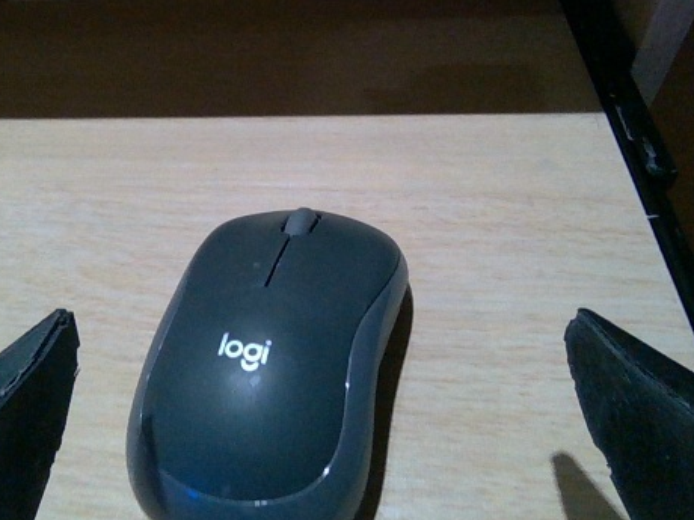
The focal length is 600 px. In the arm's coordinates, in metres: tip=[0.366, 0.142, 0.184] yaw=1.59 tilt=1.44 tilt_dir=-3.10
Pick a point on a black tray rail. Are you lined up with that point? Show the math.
Black tray rail: at (644, 162)
Going straight down, the gripper lands at: (327, 429)
Error right in the image ≈ 0.109 m
Error up in the image ≈ 0.094 m
Image right, in the arm's axes = (cos(yaw), sin(yaw)) = (cos(1.59), sin(1.59)) = (-0.019, 1.000)
Image up, in the arm's axes = (-sin(yaw), cos(yaw)) = (-1.000, -0.019)
Move = error right * image right + error up * image up = 0.109 * (-0.019, 1.000) + 0.094 * (-1.000, -0.019) = (-0.096, 0.107) m
Target = tip + move = (0.366, 0.142) + (-0.096, 0.107) = (0.270, 0.249) m
Distance to move = sqrt((-0.096)^2 + 0.107^2) = 0.144 m
Lined up (within 0.02 m)? 0.144 >= 0.02, so no
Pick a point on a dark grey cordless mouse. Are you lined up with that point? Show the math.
Dark grey cordless mouse: at (270, 373)
Going straight down, the gripper lands at: (327, 429)
Error right in the image ≈ -0.011 m
Error up in the image ≈ 0.009 m
Image right, in the arm's axes = (cos(yaw), sin(yaw)) = (cos(1.59), sin(1.59)) = (-0.019, 1.000)
Image up, in the arm's axes = (-sin(yaw), cos(yaw)) = (-1.000, -0.019)
Move = error right * image right + error up * image up = -0.011 * (-0.019, 1.000) + 0.009 * (-1.000, -0.019) = (-0.009, -0.011) m
Target = tip + move = (0.366, 0.142) + (-0.009, -0.011) = (0.357, 0.131) m
Distance to move = sqrt((-0.009)^2 + (-0.011)^2) = 0.014 m
Lined up (within 0.02 m)? 0.014 < 0.02, so yes
